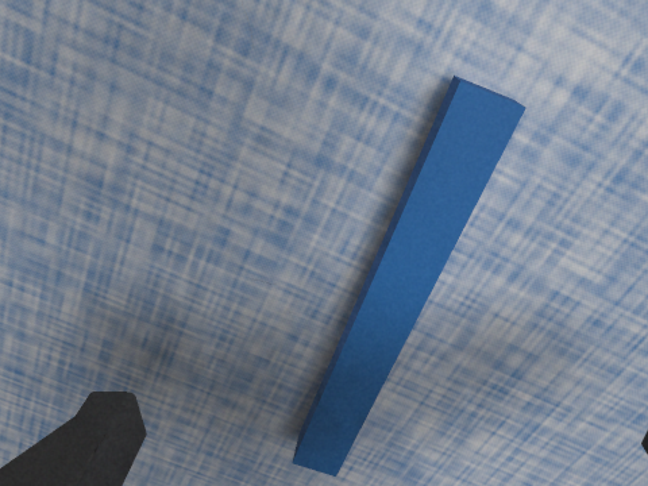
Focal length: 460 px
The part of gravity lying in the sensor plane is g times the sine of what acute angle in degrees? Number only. 27
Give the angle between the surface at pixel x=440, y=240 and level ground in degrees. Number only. 0
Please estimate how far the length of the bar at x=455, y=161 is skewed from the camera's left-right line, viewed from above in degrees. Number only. 72
